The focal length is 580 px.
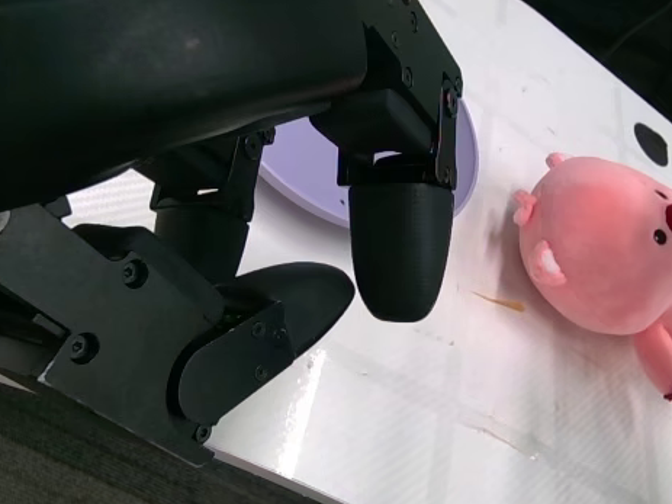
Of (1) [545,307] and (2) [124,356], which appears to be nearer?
(2) [124,356]

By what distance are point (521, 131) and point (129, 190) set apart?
0.342 metres

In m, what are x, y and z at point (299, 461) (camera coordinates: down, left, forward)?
(0.095, 0.016, 0.266)

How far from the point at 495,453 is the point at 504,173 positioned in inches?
8.54

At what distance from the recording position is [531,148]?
48.4cm

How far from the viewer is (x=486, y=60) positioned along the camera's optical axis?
19.87 inches

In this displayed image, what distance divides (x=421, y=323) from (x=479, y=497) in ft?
0.322

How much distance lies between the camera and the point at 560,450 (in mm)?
353

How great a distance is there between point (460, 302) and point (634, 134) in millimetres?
394

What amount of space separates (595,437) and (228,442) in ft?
0.828

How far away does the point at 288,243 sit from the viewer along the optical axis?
310 mm

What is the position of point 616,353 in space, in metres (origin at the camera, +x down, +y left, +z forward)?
(0.077, -0.212, 0.424)

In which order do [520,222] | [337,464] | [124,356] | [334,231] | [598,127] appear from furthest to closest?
[598,127] > [520,222] > [334,231] > [337,464] > [124,356]

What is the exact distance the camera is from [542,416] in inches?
14.03

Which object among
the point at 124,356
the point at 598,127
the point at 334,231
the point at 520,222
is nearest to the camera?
the point at 124,356

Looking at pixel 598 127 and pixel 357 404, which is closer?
pixel 357 404

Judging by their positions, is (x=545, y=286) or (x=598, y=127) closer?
(x=545, y=286)

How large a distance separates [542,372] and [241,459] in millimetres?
212

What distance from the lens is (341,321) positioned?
1.010 ft

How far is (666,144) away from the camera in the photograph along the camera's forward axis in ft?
2.122

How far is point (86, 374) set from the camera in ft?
0.281

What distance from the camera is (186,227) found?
0.138m

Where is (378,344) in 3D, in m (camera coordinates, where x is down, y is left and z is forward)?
(0.050, -0.023, 0.314)
